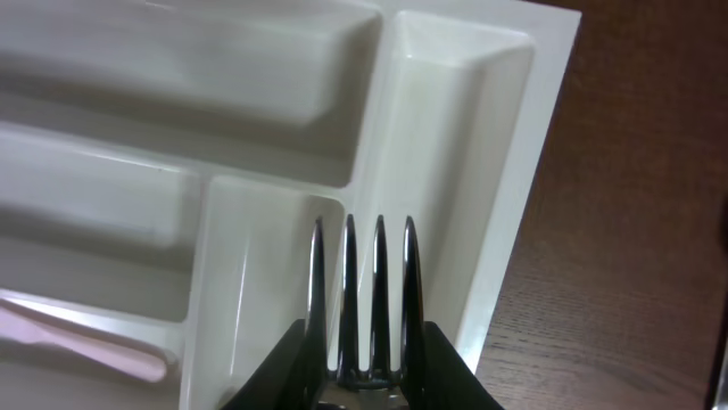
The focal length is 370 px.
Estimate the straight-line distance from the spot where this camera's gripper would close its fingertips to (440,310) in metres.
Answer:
0.161

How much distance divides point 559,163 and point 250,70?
0.214m

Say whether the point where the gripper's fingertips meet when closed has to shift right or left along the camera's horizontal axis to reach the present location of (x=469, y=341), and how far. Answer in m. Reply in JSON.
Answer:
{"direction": "right", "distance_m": 0.064}

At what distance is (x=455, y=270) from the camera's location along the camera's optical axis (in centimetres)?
23.2

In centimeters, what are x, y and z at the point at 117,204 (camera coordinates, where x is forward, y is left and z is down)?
(26.1, 17.3, 0.1)

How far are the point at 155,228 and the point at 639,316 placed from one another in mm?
353

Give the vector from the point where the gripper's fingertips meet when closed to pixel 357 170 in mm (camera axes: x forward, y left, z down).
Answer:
(110, 1, -53)

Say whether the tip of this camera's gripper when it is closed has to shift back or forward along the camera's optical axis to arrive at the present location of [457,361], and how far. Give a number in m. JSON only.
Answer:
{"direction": "back", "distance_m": 0.025}

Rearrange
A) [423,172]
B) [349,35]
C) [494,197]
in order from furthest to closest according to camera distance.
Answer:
[423,172], [349,35], [494,197]

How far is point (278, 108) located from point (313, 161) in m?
0.043

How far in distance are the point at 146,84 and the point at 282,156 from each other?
106 millimetres

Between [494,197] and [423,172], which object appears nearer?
[494,197]

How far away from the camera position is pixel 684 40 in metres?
0.229

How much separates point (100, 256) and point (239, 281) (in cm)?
10.5

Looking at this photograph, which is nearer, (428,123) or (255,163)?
(255,163)

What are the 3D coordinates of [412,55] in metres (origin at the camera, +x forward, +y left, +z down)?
(0.229, -0.032, -0.092)

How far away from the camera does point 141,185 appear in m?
0.258

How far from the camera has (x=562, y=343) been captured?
0.268 meters

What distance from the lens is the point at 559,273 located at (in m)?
0.259

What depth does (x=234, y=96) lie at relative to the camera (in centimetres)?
24.5

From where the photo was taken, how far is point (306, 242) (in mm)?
260

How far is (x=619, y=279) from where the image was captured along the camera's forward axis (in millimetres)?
258

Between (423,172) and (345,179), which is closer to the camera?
(345,179)

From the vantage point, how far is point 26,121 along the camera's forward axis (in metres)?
0.223

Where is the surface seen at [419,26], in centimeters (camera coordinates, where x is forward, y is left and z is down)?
(19.4, -3.1, -9.3)

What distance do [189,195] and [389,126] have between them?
14.7 cm

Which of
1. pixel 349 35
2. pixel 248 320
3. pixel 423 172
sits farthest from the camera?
pixel 248 320
